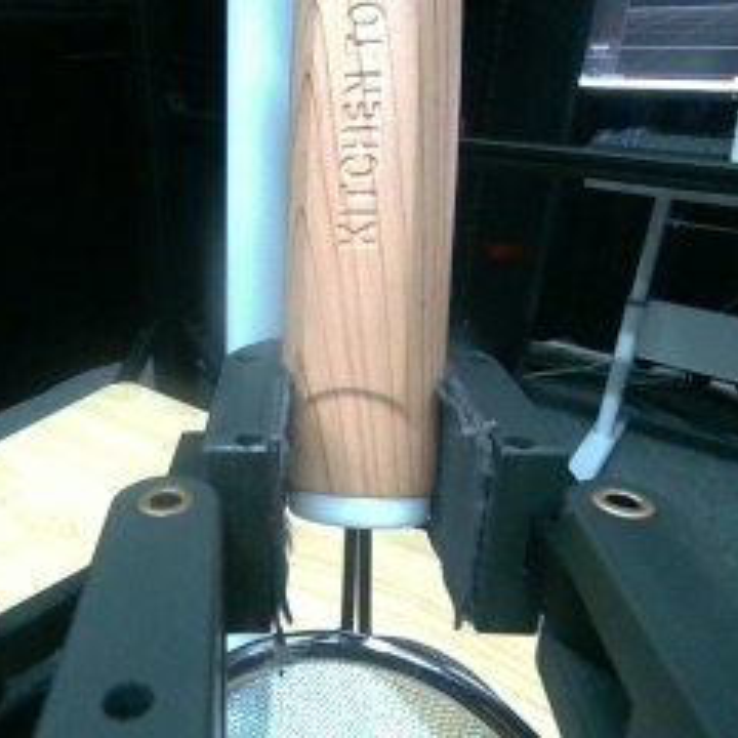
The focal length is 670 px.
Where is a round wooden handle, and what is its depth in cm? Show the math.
Location: (376, 50)
Opposite edges: (286, 258), (446, 264)
Size in pixels = √((446 - 286)² + (264 - 258)²) = 160 px
Actual size ≈ 2.2 cm
Distance = focal length × actual size / size in pixels = 670 × 2.2 / 160 = 9.2 cm
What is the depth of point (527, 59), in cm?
136.9
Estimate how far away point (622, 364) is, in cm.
146.7
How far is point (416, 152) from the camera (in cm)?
8.7
